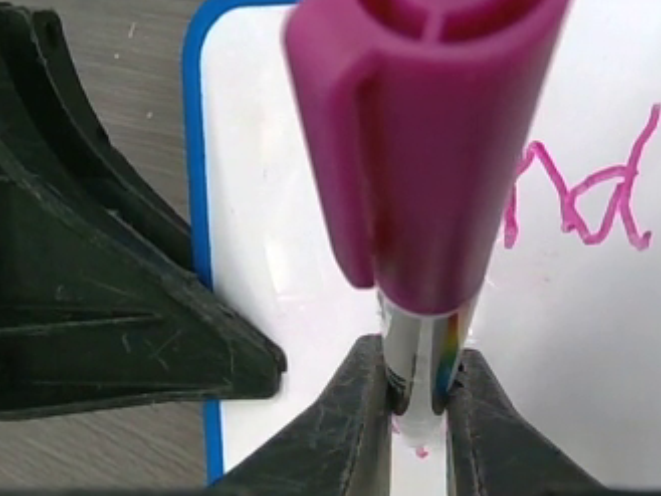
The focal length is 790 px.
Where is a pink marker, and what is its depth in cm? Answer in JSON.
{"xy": [443, 53], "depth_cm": 4.5}
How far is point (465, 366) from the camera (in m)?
0.129
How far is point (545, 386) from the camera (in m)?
0.181
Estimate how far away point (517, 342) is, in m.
0.183
